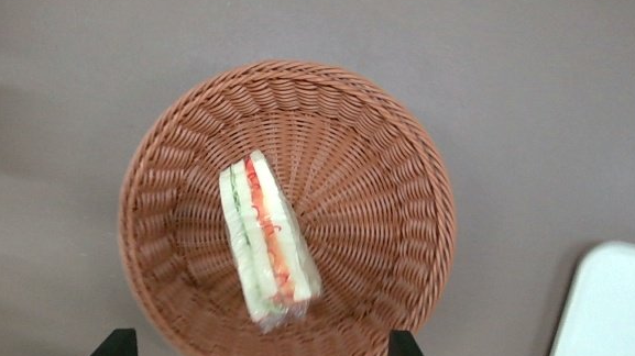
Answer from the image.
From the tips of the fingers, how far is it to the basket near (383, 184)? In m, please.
about 0.265m

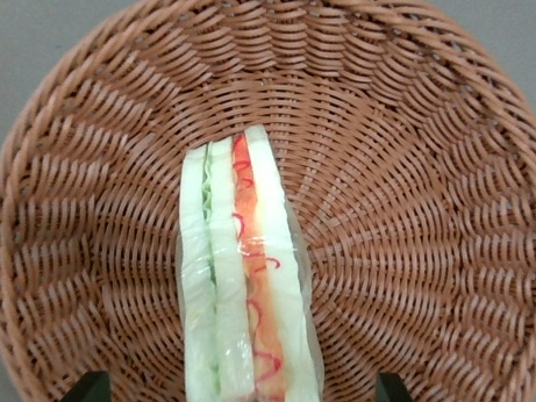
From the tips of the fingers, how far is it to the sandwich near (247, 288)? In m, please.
about 0.034m

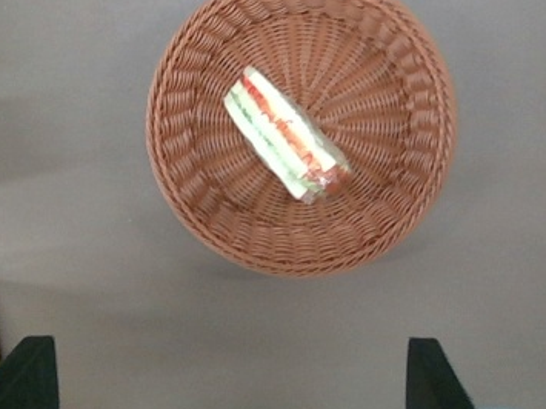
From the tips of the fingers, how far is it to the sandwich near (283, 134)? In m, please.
about 0.367m

